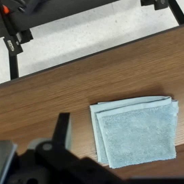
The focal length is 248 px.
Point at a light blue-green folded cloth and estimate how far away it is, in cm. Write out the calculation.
Location: (139, 134)
Edge pixels: (94, 137), (176, 125)
Span in the image = sqrt((176 - 94)^2 + (137 - 125)^2) = 83 px
Actual span ≈ 18.8 cm
Distance = focal length * actual span / span in the image = 248 * 18.8 / 83 = 56.2 cm
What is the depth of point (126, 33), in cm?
116.5
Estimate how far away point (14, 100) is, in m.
0.52
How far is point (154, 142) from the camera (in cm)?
57.1
